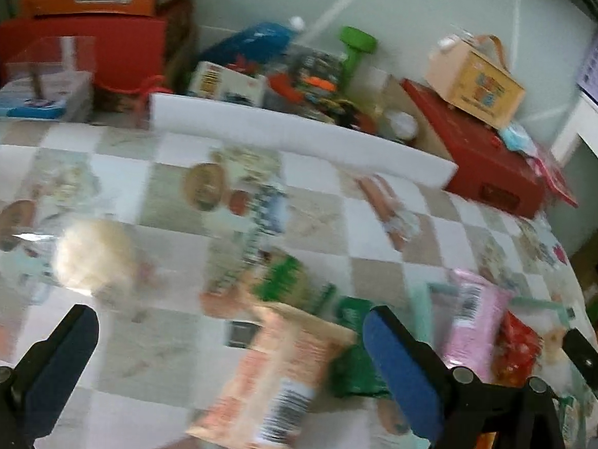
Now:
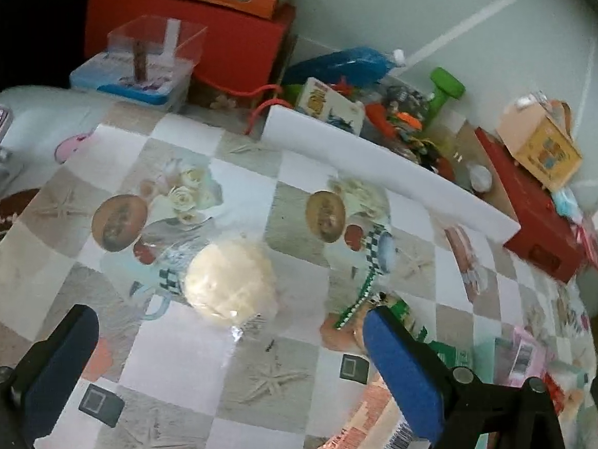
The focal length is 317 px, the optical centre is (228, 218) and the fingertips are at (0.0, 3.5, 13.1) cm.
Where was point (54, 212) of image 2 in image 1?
out of view
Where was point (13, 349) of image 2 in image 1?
out of view
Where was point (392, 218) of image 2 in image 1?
[286, 178]
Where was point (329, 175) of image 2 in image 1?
[210, 147]
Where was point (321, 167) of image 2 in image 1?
[204, 142]
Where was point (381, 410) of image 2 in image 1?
[260, 376]
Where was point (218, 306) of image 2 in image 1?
[73, 279]
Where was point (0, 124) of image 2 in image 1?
out of view
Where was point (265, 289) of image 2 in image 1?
[113, 258]
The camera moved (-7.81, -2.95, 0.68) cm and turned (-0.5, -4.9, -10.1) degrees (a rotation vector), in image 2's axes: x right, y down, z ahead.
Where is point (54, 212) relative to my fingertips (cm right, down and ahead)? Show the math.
In image 1: out of view, so can't triangulate
Estimated depth ~ 21.3 cm
Right of the camera ~ -13.2 cm
Down from the camera ~ -0.4 cm
Offset = (right, down, depth) - fingertips = (-13.2, -0.4, 21.3) - (0.0, 3.5, 13.1) = (-13.2, -3.9, 8.2) cm
Between the fingers? no
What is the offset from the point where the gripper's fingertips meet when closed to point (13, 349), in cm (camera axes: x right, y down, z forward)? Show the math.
In image 1: out of view, so can't triangulate
Estimated depth ~ 15.2 cm
Right of the camera ~ -13.5 cm
Down from the camera ~ 8.3 cm
Offset = (right, down, depth) - fingertips = (-13.5, 8.3, 15.2) - (0.0, 3.5, 13.1) = (-13.5, 4.8, 2.1) cm
Between the fingers? no
